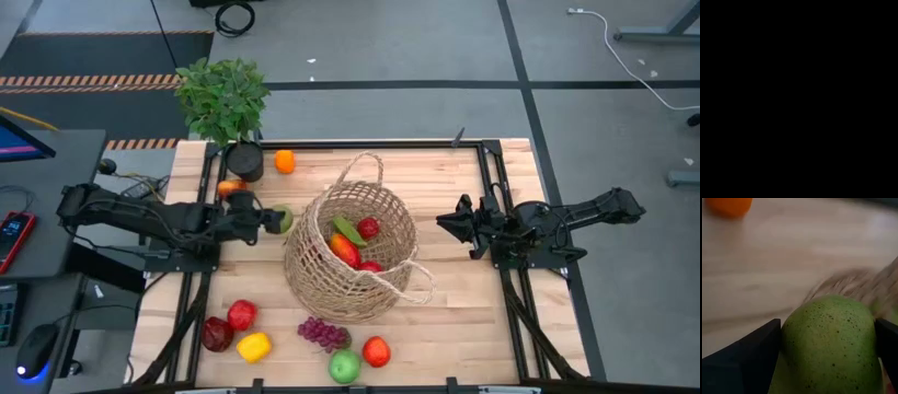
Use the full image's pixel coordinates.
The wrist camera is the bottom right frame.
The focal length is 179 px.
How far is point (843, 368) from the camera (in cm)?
8.0
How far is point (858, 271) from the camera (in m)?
0.357
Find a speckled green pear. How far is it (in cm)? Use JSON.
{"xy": [829, 344], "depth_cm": 8.3}
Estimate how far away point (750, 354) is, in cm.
6.3
